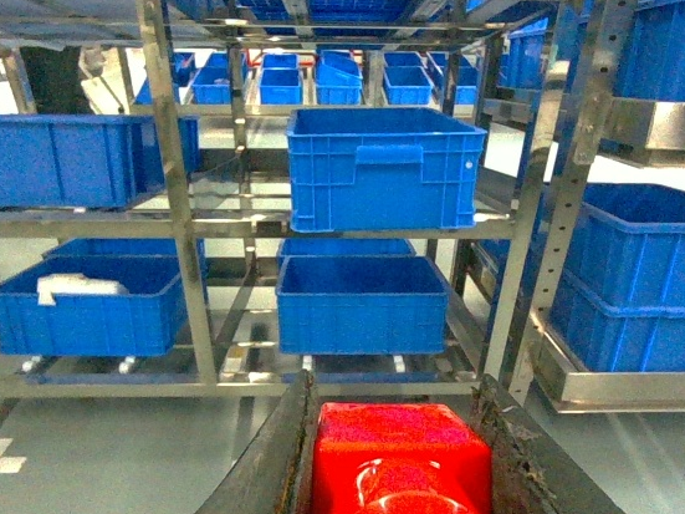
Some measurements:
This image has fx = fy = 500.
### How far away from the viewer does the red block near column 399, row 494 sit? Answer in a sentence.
I'd say 7.4 centimetres.

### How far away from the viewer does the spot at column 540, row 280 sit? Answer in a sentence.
I'd say 107.2 centimetres.

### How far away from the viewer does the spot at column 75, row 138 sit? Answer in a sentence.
I'd say 95.0 centimetres.

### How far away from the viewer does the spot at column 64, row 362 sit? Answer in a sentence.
I'd say 132.9 centimetres.

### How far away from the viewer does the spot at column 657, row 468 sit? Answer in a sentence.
I'd say 126.6 centimetres.

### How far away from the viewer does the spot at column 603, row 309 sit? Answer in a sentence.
I'd say 100.6 centimetres.

